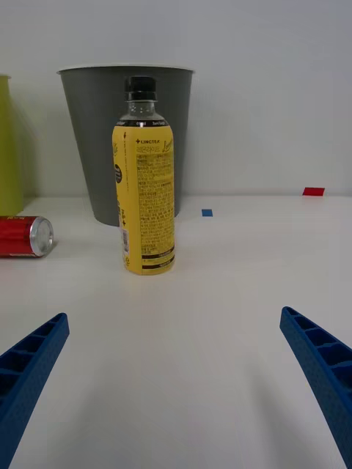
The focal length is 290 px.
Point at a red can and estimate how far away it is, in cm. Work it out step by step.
Location: (32, 237)
Edge pixels: (26, 216), (26, 256)
Span in pixels = 256 - 216 = 40 px
Real span ≈ 5.0 cm
Distance from the camera = focal length × real span / span in pixels = 290 × 5.0 / 40 = 36.2 cm
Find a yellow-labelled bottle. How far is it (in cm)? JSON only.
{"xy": [143, 147], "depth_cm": 27.1}
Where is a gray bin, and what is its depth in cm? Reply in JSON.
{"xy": [94, 103], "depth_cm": 38.2}
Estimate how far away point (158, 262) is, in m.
0.329
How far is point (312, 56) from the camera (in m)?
0.500
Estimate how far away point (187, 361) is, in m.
0.226
